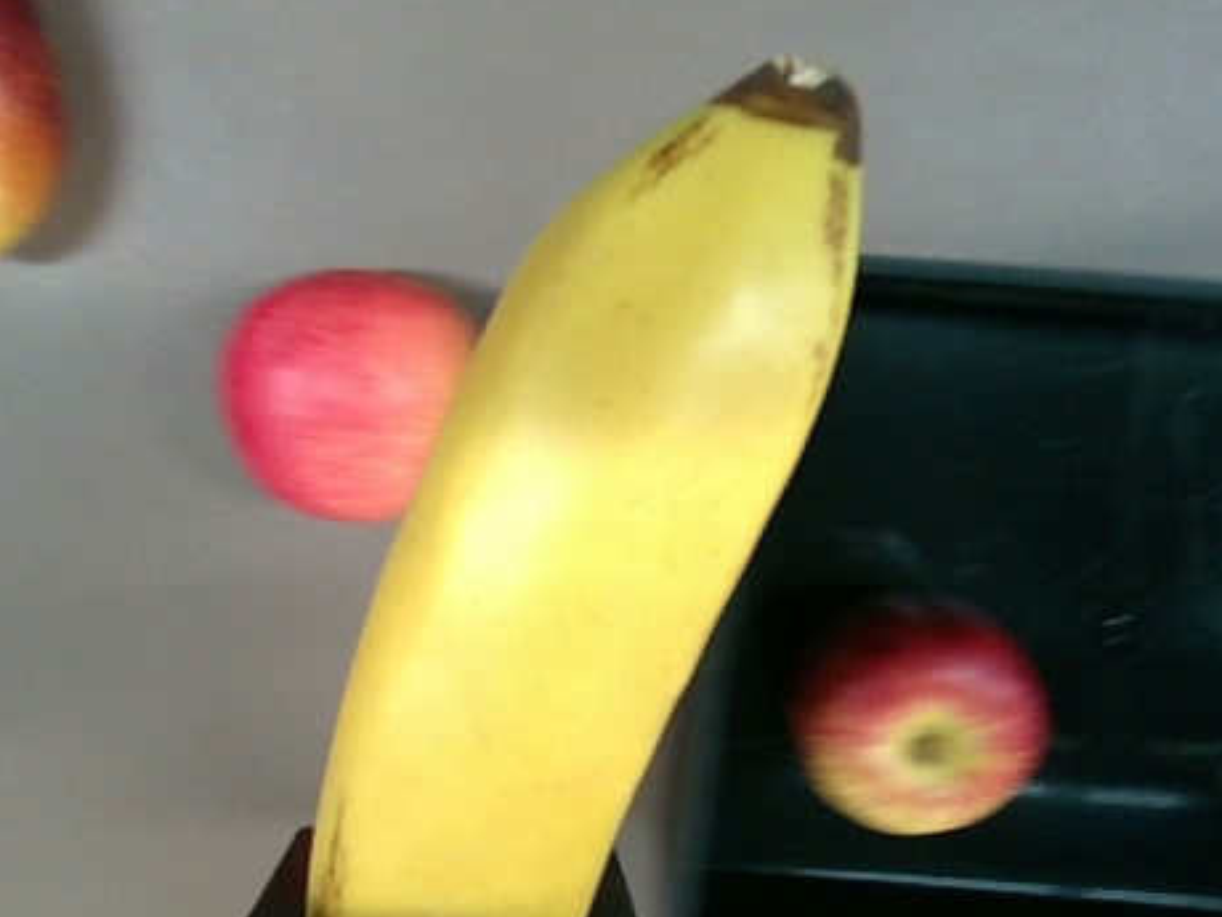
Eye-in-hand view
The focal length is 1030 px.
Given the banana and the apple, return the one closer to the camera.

banana

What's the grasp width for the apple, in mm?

77

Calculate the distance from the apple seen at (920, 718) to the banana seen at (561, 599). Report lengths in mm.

232

